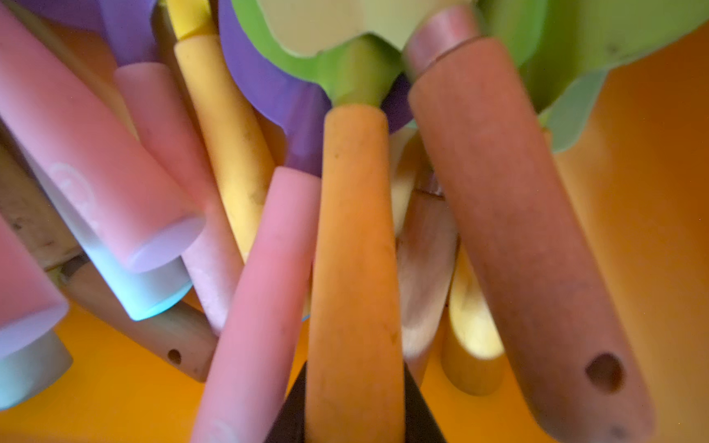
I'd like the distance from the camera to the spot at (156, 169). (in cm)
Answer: 8.4
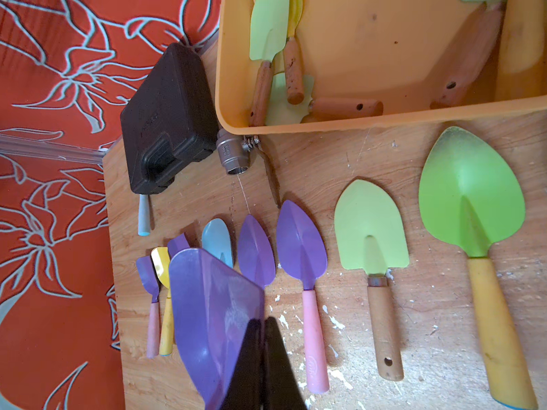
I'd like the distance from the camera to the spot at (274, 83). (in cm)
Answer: 33.4
